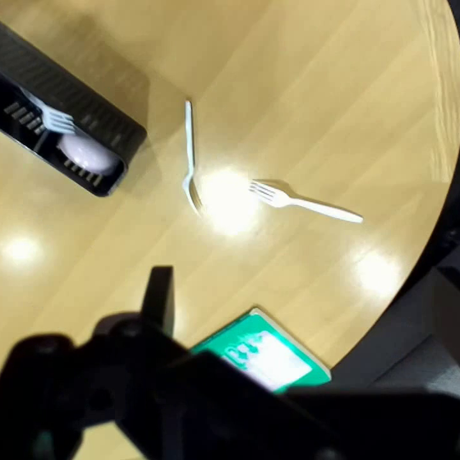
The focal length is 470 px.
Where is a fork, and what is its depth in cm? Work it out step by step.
Position in the image: (271, 195)
Edge pixels: (248, 188), (352, 222)
Apparent size = √((352 − 248)² + (222 − 188)²) = 109 px
True size ≈ 15.2 cm
Distance = focal length × true size / apparent size = 470 × 15.2 / 109 = 65.5 cm
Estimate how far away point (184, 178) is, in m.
0.644
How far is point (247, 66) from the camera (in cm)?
55.6
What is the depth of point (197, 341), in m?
0.801
